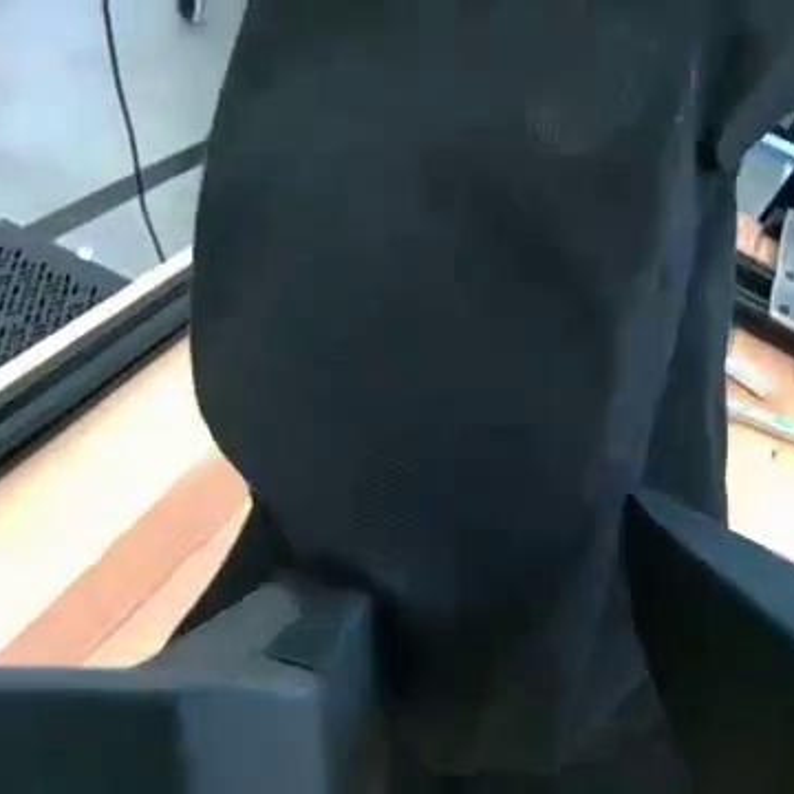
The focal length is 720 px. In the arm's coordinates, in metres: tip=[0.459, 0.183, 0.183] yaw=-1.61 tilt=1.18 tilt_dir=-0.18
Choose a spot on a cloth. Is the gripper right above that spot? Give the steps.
Cloth: at (477, 351)
Where the gripper would land: (526, 528)
Offset right in the picture ~ -0.016 m
Offset up in the picture ~ 0.008 m
Picture right, in the arm's axes = (cos(yaw), sin(yaw)) = (cos(-1.61), sin(-1.61)) = (-0.039, -0.999)
Picture up, in the arm's axes = (-sin(yaw), cos(yaw)) = (0.999, -0.039)
Move = offset right * picture right + offset up * picture up = -0.016 * (-0.039, -0.999) + 0.008 * (0.999, -0.039) = (0.009, 0.016) m
New position = tip + move = (0.459, 0.183) + (0.009, 0.016) = (0.468, 0.199) m
Length of the move = sqrt(0.009**2 + 0.016**2) = 0.018 m
Lined up (within 0.02 m)? 0.018 < 0.02, so yes
